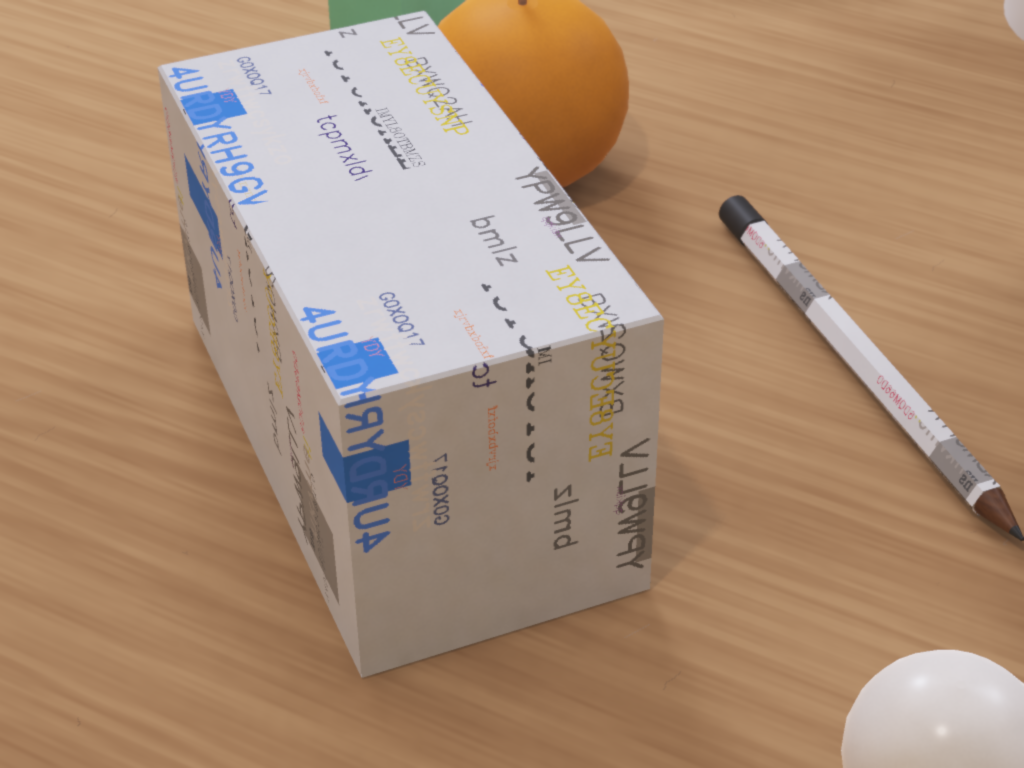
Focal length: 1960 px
Query: How far would I have to move to get from the pencil seen at (871,366) to the box seen at (415,337) in a straight line (meters)?
Result: 0.149 meters
Query: camera to the pencil seen at (871,366) distance pls
I need it in meters.
Result: 0.486 meters
Query: how far away is the box seen at (415,337) from the camera in this shot
I need it in meters.
Result: 0.384 meters
Query: From this vantage point, how far off is the surface at (807,574) (meters)?
Result: 0.442 meters
Query: From the camera, how far is the surface at (321,19) (meters)?
Result: 0.639 meters
Query: What's the distance to the surface at (669,527) from the camera position (meters)?
Result: 0.454 meters
Query: How much is the distance from the surface at (669,527) to the surface at (807,574) (meters)?
Result: 0.034 meters
Query: quick check: the surface at (233,358) or the surface at (295,290) closer to cam?
Result: the surface at (295,290)
